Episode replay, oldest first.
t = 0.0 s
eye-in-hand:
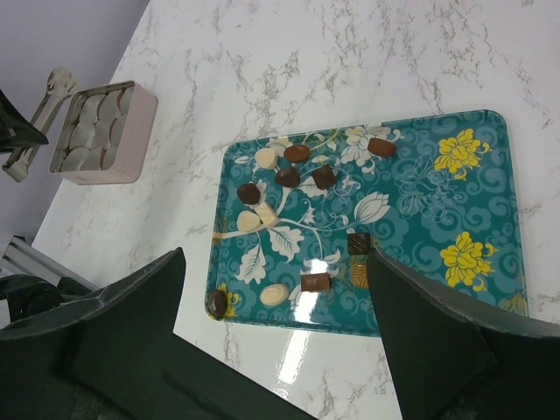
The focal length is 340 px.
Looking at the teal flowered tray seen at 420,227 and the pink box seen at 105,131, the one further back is the pink box.
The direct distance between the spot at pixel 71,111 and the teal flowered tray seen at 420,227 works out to 27 in.
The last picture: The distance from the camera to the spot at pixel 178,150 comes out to 24 in.
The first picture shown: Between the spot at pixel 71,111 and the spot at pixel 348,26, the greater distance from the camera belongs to the spot at pixel 71,111.
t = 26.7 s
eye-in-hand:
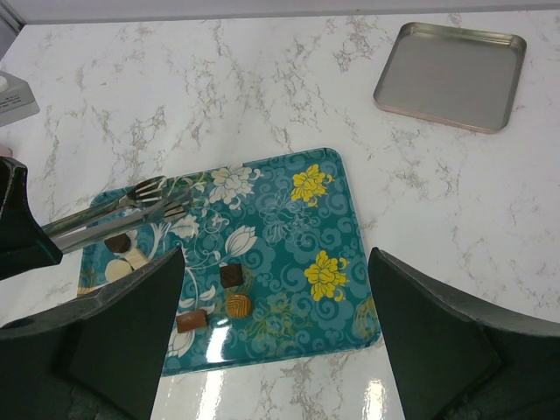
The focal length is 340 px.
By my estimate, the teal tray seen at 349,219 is 17 in from the camera.
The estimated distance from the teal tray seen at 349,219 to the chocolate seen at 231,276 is 7 in.
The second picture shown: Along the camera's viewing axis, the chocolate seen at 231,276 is 17 in out.
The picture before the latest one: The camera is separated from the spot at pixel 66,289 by 23 in.
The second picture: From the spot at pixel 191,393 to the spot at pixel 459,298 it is 15 in.
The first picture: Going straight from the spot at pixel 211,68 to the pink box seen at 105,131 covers 9 in.
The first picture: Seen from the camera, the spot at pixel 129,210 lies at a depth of 24 in.
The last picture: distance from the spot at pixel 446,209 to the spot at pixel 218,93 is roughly 16 in
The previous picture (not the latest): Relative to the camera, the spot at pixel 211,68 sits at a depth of 25 in.
